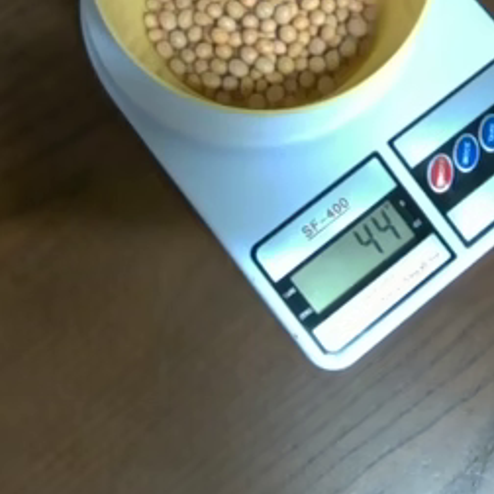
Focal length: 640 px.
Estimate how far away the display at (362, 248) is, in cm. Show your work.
Physical size ≈ 5.1 cm
Edges: (304, 295), (401, 218)
Apparent size = sqrt((401 - 304)^2 + (295 - 218)^2) = 124 px
Depth = focal length * physical size / apparent size = 640 * 5.1 / 124 = 26.3 cm
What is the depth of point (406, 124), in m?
0.27
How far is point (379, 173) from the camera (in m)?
0.27
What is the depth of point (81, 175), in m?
0.28
